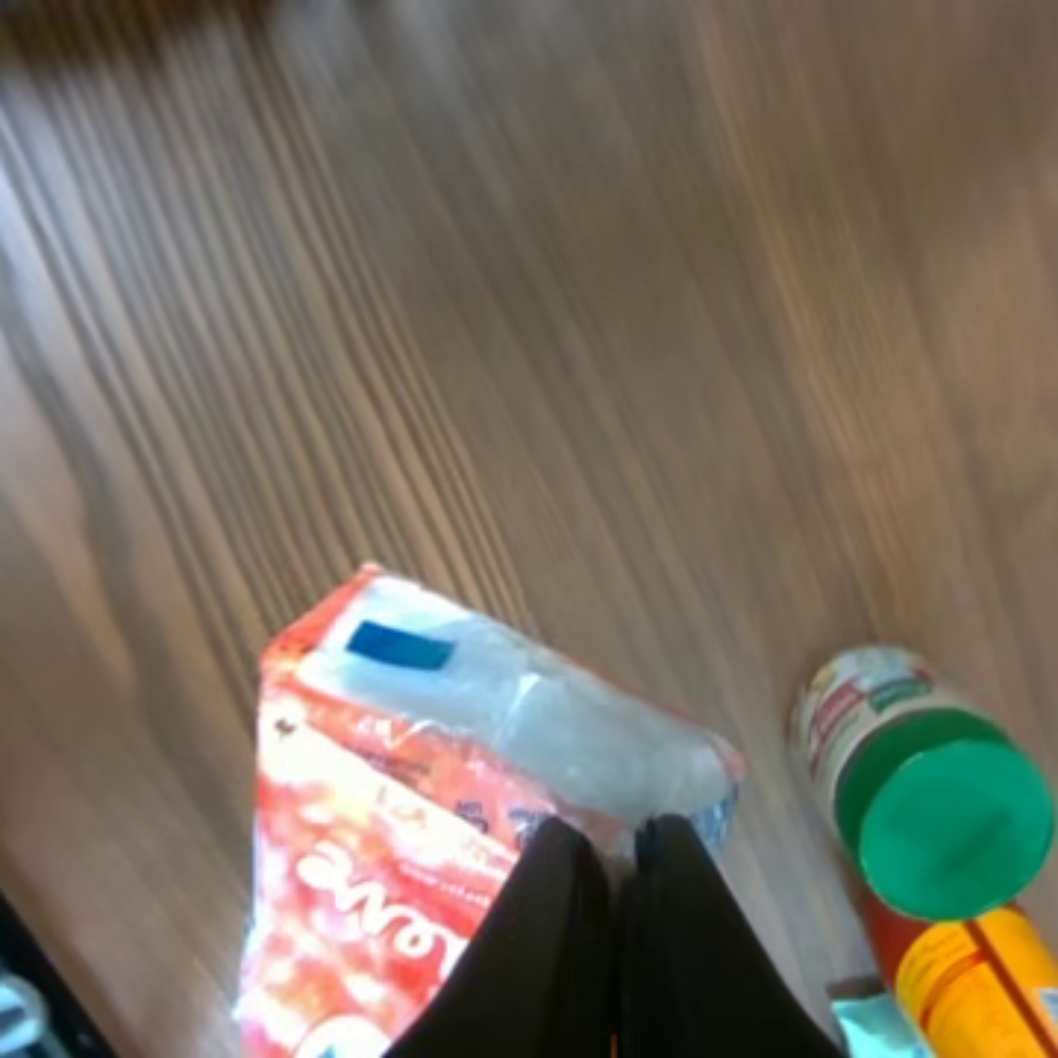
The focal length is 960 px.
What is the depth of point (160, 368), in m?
0.323
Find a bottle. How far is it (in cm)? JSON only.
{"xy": [927, 783], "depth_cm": 29.7}
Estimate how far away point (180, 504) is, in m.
0.334
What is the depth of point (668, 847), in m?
0.083
